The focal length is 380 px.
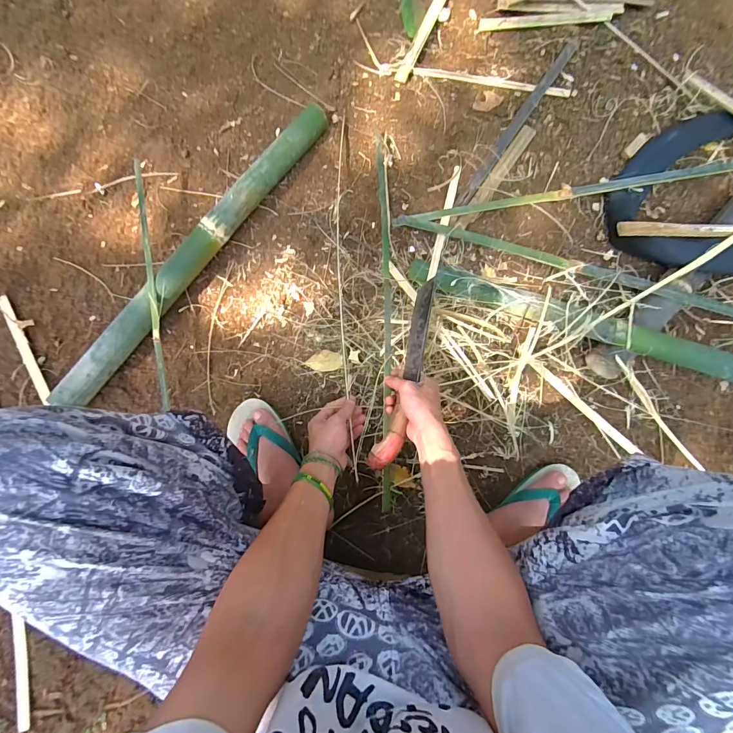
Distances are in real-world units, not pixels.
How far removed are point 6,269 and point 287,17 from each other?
2.677 ft

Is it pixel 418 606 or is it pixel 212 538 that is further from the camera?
pixel 418 606

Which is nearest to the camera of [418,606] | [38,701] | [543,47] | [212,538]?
[212,538]

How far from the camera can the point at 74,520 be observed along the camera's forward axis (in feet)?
0.96

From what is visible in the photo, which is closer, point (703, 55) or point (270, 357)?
point (270, 357)

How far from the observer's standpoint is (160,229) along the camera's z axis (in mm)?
772

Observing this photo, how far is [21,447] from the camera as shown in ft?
0.92

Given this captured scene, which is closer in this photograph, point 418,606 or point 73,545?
point 73,545

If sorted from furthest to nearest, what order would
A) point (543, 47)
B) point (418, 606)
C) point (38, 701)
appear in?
point (543, 47) → point (38, 701) → point (418, 606)

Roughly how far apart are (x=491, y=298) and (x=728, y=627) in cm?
55.2

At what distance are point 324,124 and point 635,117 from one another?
0.66 m

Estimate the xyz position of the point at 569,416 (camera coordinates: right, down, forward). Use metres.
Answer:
(0.393, 0.097, 0.733)

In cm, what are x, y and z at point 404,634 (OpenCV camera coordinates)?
(4.1, 28.4, 40.2)

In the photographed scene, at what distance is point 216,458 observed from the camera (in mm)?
469

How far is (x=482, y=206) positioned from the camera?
2.531 feet

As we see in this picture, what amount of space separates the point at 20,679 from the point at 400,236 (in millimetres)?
1028

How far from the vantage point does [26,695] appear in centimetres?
62.6

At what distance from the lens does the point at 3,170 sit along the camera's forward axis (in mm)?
801

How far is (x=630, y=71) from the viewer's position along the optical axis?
0.80 m

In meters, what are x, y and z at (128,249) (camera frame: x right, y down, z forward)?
(-0.481, -0.236, 0.766)

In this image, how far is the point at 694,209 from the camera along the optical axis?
81.3cm

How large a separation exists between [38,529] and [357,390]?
49.7cm

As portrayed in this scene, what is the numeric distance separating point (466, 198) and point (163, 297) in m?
0.62
